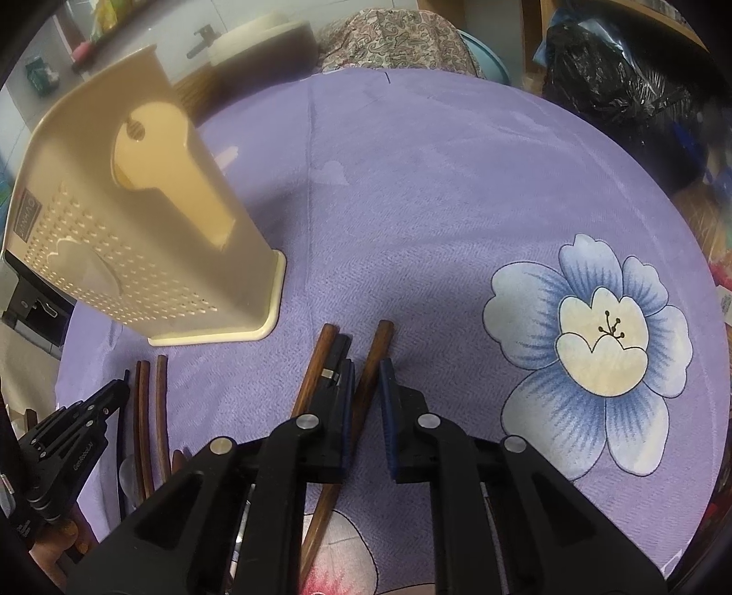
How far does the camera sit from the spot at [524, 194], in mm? 155 mm
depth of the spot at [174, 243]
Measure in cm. 8.9 cm
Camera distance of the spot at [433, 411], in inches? 4.5 in
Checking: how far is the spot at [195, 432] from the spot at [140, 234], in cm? 12.4 cm
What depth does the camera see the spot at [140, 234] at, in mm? 74 mm
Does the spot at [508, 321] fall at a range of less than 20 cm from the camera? Yes
